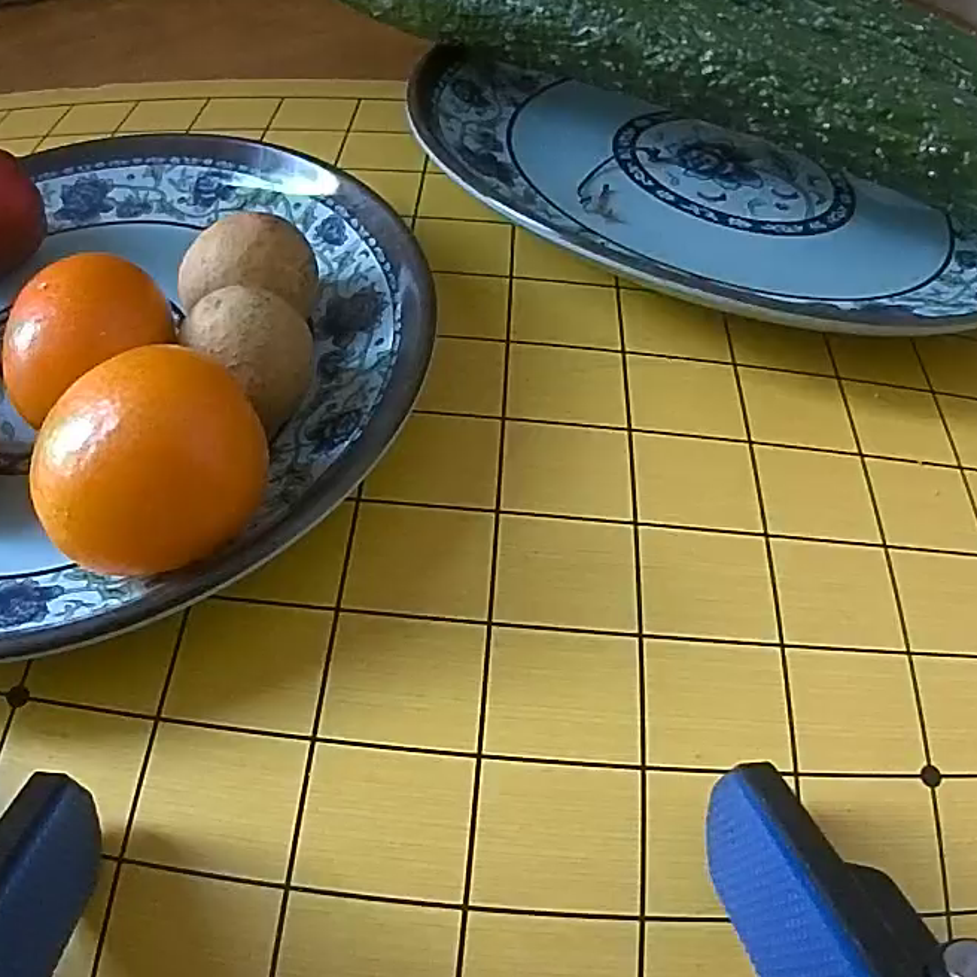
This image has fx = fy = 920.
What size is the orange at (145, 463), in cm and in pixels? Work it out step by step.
Actual span: about 3.1 cm
Edge pixels: (91, 369), (200, 559)
Span in pixels = sqrt((200 - 91)^2 + (559 - 369)^2) = 219 px
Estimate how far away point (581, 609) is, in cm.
14.2
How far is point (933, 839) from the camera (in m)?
0.115
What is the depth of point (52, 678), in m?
0.134
